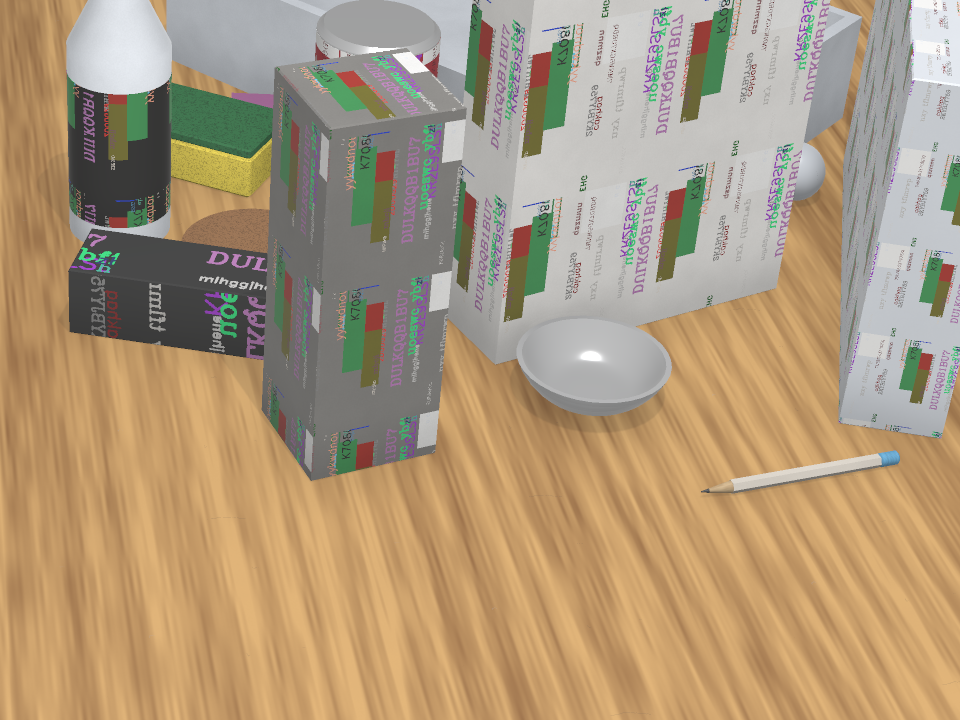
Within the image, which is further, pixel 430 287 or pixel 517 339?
pixel 517 339

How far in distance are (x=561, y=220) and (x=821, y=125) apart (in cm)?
35.6

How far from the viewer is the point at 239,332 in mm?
1203

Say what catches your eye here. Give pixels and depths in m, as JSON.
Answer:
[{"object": "pencil", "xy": [806, 473], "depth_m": 1.157}, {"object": "box", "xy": [359, 258], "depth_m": 1.061}]

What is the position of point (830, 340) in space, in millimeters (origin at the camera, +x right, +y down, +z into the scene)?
(201, -11, 1278)

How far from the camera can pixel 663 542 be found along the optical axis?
3.636 ft

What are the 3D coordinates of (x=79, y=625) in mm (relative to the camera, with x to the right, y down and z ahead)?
(-184, 122, 1020)

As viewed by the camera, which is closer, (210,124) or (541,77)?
(541,77)

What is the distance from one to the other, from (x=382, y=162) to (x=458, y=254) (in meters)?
0.20

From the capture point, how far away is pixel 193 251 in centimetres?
122.1

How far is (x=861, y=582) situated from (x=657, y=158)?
0.26 metres

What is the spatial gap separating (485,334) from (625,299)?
86mm

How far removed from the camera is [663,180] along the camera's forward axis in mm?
1221

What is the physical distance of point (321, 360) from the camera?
42.71 inches

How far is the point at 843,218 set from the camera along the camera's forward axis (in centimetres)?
138.6

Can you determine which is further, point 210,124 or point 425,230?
point 210,124

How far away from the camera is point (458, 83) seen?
4.456 ft

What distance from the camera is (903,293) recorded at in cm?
115.9
